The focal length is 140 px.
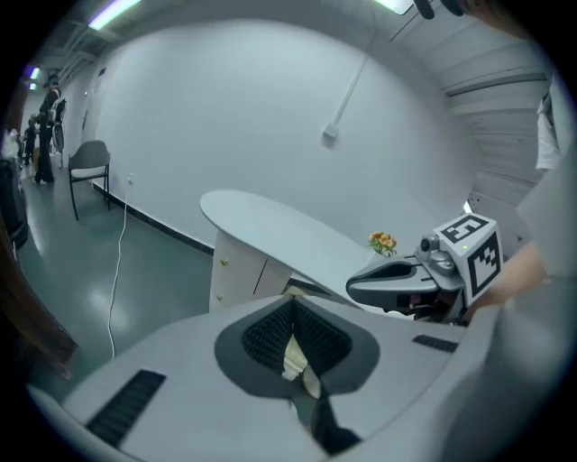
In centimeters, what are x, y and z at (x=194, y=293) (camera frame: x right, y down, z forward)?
(-71.4, 47.3, 83.9)

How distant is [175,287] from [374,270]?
1.228m

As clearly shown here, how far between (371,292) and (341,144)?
1080 millimetres

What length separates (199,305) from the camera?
31.09 inches

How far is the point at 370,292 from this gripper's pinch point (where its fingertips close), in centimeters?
8.4

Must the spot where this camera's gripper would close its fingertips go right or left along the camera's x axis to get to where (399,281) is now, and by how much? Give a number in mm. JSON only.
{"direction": "right", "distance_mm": 114}

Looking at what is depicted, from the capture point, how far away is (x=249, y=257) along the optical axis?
44.6cm

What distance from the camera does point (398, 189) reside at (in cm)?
98.0

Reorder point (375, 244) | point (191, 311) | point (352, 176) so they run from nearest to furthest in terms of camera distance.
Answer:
point (375, 244) → point (191, 311) → point (352, 176)

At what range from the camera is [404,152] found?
0.862 meters

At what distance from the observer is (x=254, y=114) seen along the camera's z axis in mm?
811

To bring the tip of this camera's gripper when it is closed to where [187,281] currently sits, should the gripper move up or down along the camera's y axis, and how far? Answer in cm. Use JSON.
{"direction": "down", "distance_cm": 34.8}

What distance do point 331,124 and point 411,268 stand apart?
1072mm

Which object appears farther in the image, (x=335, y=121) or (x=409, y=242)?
(x=409, y=242)

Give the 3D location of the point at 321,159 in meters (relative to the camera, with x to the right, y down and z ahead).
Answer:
(0.232, -0.530, 0.933)

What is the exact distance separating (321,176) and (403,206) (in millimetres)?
821

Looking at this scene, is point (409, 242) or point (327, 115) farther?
point (409, 242)

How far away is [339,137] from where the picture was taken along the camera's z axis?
86.7 cm

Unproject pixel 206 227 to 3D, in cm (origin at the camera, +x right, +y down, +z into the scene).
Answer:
(-75.5, -2.3, 112.4)

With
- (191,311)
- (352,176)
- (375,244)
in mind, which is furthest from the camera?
(352,176)

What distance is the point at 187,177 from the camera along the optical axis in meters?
0.972

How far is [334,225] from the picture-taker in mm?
1111

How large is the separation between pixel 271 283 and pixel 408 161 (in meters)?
1.417

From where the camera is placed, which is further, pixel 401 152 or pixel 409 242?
pixel 409 242

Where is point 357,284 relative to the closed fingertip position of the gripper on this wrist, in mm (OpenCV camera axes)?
(72, 11, 37)

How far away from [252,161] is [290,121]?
41.2cm

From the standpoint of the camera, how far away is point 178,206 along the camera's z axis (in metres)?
1.054
